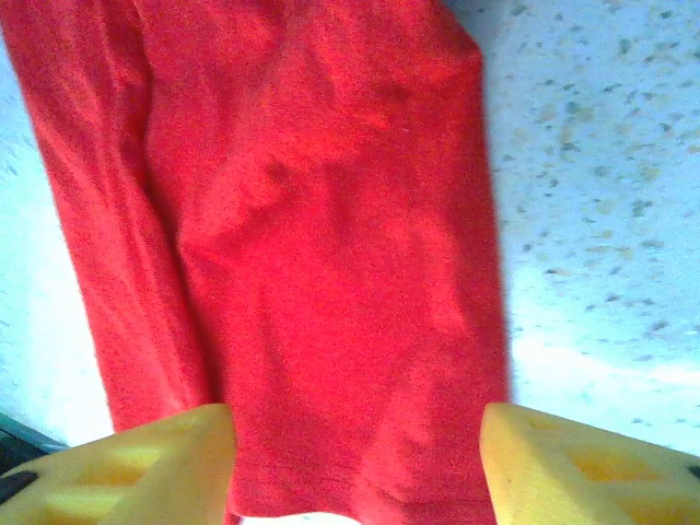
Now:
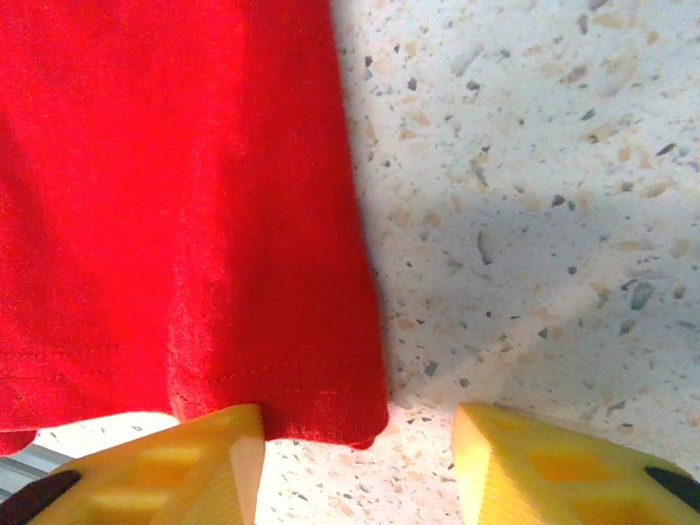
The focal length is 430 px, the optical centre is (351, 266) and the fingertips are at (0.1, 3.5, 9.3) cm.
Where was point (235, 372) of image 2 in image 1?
[427, 500]
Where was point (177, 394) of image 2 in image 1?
[372, 507]
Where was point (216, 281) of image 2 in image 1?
[413, 439]
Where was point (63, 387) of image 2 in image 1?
[284, 490]
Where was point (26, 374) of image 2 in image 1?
[262, 479]
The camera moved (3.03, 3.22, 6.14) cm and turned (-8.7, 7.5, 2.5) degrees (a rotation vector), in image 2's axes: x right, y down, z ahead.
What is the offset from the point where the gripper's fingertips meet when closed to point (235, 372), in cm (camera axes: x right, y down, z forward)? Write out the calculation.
Match in image 1: (427, 500)
Lens distortion: small
With the camera's turn undone = (427, 500) rotated by (8.7, -7.5, -2.5) degrees = (375, 416)
Parallax in x = 375 − 235 = 140 px
Pixels from centre = 375 − 351 = 24 px
Depth = (focal length × move right − pixels from centre × move ahead) / parallax = (430 × 3.03 − 24 × 6.14) / 140 = (1302.9 − 147.36) / 140 = 1155.54 / 140 = 8.3 cm
Right of the camera = (x − centre x) × depth / focal length = (235 − 351) × 8.3 / 430 = -2.2 cm
Down from the camera = (y − centre y) × depth / focal length = (372 − 266) × 8.3 / 430 = 2.0 cm
From the fingertips = (right, down, depth) − fingertips = (-2.2, 2.0, 8.3) − (0.1, 3.5, 9.3) = (-2.3, -1.5, -1.0) cm
Is that point where the fingertips would close? no
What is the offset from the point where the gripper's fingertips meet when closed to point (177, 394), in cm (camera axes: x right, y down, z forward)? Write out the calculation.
Match in image 1: (372, 507)
Lens distortion: small
With the camera's turn undone = (372, 507) rotated by (8.7, -7.5, -2.5) degrees = (324, 428)
Parallax in x = 324 − 177 = 147 px
Pixels from centre = 324 − 351 = -27 px
Depth = (focal length × move right − pixels from centre × move ahead) / parallax = (430 × 3.03 − (-27) × 6.14) / 147 = (1302.9 − (-165.78)) / 147 = 1468.68 / 147 = 10.0 cm
Right of the camera = (x − centre x) × depth / focal length = (177 − 351) × 10.0 / 430 = -4.0 cm
Down from the camera = (y − centre y) × depth / focal length = (394 − 266) × 10.0 / 430 = 3.0 cm
From the fingertips = (right, down, depth) − fingertips = (-4.0, 3.0, 10.0) − (0.1, 3.5, 9.3) = (-4.1, -0.5, 0.7) cm
Is that point where the fingertips would close? maybe
